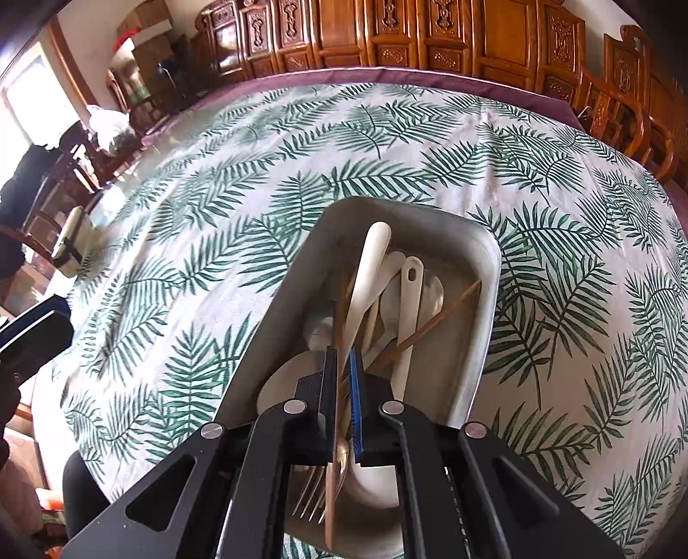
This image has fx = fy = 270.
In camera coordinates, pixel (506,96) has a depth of 57.8cm.
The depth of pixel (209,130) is 45.9cm.
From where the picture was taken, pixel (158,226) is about 31.1cm away.
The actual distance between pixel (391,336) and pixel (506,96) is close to 94.2cm.
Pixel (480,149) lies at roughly 27.3cm from the camera.
